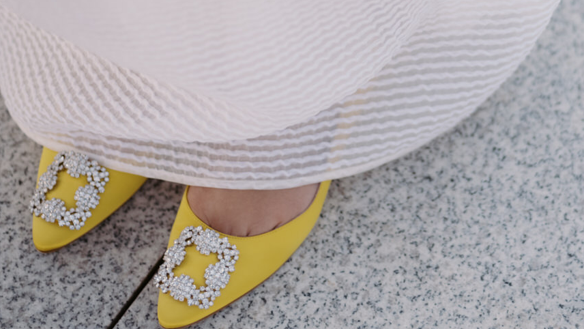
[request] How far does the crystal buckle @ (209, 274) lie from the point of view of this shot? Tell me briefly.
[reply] Depth: 22.2in.
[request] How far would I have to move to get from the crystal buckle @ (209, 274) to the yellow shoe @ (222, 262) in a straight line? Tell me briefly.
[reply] I'd say 0.4in.
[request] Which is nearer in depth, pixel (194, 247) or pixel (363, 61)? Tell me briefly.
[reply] Pixel (363, 61) is nearer the lens.
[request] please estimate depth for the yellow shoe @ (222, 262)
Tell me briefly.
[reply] Depth: 22.4in.
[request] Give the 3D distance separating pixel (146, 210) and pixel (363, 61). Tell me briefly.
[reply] They're about 8.7in apart.
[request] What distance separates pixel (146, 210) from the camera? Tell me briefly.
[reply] The depth is 24.4in.
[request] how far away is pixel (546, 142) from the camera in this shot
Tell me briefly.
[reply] 25.1in.
